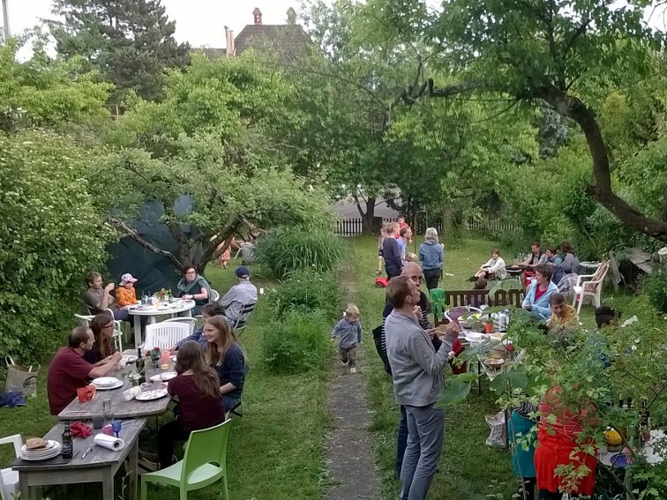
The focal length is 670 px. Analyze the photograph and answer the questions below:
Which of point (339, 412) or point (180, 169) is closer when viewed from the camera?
point (339, 412)

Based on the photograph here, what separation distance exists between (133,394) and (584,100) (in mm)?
4630

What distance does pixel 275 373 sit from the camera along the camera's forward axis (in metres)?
8.54

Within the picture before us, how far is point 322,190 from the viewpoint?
44.1 ft

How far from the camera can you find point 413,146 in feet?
71.3

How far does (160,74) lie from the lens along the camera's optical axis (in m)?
34.9

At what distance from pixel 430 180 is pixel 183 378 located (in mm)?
18153

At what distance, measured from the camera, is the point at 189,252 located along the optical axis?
13.0m

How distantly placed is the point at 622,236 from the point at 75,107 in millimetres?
13688

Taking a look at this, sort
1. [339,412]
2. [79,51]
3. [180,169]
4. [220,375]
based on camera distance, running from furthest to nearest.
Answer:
[79,51] → [180,169] → [339,412] → [220,375]

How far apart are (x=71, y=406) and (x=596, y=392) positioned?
13.0 ft

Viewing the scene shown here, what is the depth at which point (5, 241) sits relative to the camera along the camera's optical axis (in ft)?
26.2

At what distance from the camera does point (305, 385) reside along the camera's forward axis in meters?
8.01

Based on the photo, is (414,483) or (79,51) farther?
(79,51)

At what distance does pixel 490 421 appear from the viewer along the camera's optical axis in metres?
6.09

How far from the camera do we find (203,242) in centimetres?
1291

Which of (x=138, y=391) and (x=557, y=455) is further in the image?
(x=138, y=391)

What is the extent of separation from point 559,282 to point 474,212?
12326mm

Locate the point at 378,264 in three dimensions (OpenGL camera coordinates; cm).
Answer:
(115, -37, -1722)

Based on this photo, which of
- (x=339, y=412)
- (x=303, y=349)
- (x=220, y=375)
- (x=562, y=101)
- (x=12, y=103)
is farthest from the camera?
(x=12, y=103)

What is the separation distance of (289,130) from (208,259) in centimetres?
971

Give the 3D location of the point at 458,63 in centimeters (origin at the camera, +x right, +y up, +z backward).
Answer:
(101, 151, -538)

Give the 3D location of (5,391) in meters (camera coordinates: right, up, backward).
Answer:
(-3.76, -1.63, -7.62)
